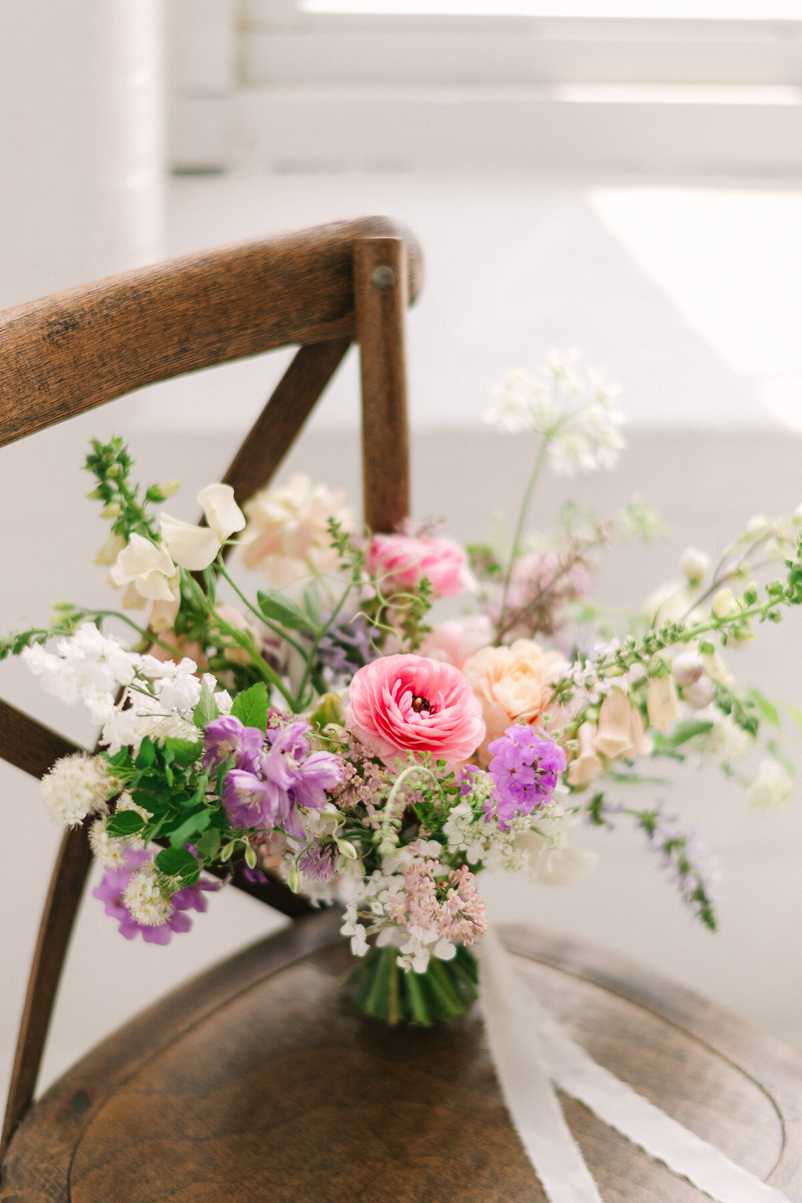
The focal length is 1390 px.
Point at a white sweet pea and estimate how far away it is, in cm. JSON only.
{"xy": [207, 537], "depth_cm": 60.8}
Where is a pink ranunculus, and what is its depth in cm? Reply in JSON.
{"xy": [414, 710], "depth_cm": 61.4}
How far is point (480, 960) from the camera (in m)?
0.766
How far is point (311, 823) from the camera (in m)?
0.602
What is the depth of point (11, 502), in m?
0.920
